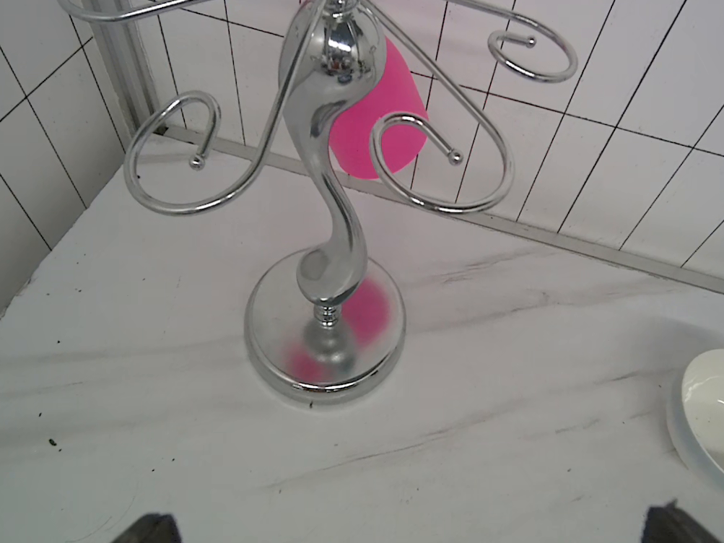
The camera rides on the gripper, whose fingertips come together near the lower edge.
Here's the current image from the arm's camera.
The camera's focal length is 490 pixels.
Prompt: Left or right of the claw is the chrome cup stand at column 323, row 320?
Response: Left

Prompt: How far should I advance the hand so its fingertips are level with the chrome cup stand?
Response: 29.6 cm

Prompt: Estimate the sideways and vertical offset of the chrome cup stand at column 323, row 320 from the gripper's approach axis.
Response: 6.2 cm left, then 15.4 cm down

